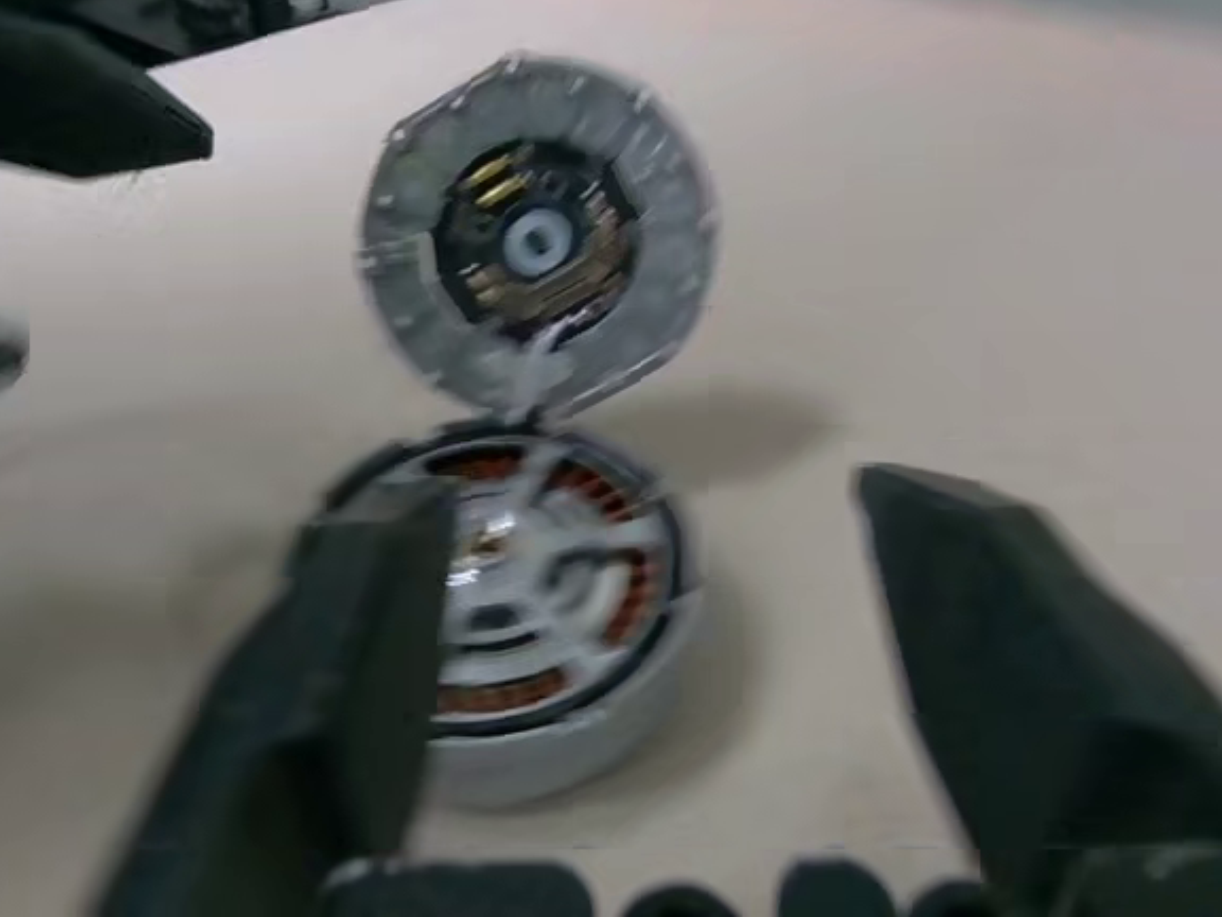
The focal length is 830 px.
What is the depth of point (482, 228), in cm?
21.1
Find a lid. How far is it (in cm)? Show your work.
Location: (537, 232)
Endpoints: (389, 328), (691, 147)
Size in pixels = √((691 − 389)² + (328 − 147)²) = 352 px
Actual size ≈ 8.8 cm
Depth = focal length × actual size / size in pixels = 830 × 8.8 / 352 = 20.8 cm
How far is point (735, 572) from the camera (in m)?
0.197
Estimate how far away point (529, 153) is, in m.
0.208
